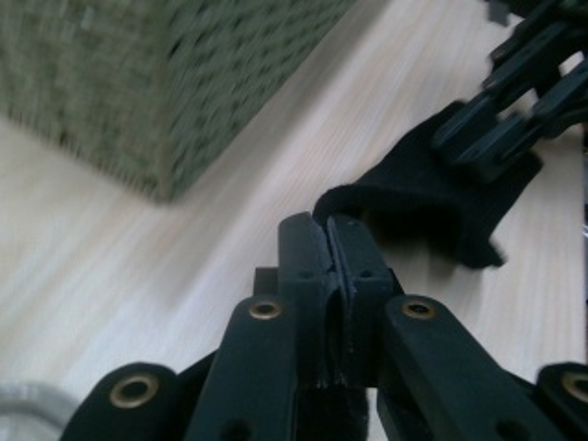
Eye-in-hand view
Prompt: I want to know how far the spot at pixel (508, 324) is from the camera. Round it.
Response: 19 centimeters

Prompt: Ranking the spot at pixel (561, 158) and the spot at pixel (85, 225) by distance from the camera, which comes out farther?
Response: the spot at pixel (561, 158)

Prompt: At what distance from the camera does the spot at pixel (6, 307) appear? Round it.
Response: 14 centimeters

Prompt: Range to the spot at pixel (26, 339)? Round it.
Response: 14 centimeters

